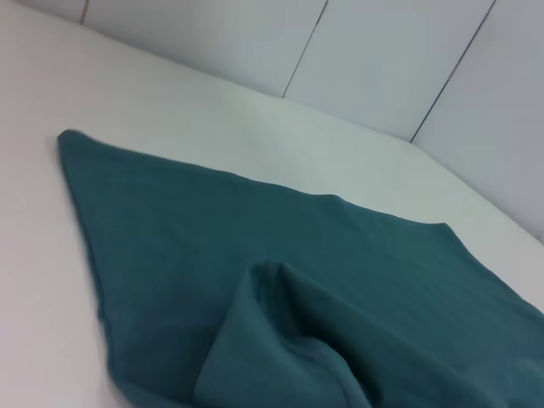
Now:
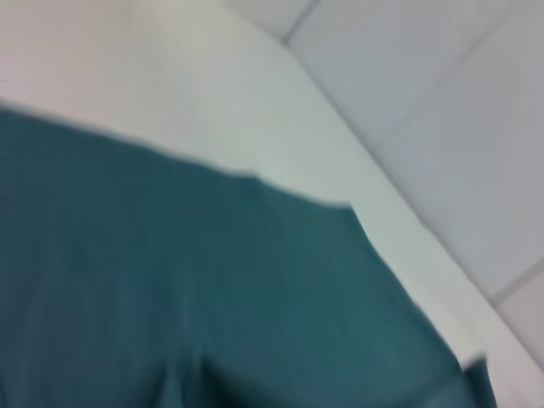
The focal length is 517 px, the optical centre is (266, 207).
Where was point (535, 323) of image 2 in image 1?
out of view
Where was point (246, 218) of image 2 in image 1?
[410, 337]
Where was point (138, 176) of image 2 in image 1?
[278, 305]
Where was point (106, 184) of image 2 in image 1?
[245, 320]
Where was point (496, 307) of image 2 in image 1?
out of view
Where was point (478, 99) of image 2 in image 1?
out of view
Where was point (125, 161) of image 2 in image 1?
[262, 289]
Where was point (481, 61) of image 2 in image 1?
out of view
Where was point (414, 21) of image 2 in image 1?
out of view
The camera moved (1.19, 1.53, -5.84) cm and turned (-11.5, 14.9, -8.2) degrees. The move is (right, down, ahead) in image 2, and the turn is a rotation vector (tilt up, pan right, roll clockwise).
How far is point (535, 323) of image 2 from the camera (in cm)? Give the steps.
Match in image 1: out of view, so can't triangulate
Depth by eye: about 87.8 cm
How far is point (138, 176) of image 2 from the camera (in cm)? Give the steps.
Match in image 1: (278, 305)
Lens distortion: small
Corrected for the turn = (278, 305) rotated by (11.5, -14.9, 8.2) degrees = (135, 192)
Shift in y = 192 - 176 = 16 px
Pixels from centre = 192 - 207 = -15 px
Depth = (focal length * move down - pixels from centre * move ahead) / shift = (517 * 1.53 - (-15) * (-5.84)) / 16 = (791.01 - 87.6) / 16 = 703.41 / 16 = 44.0 cm
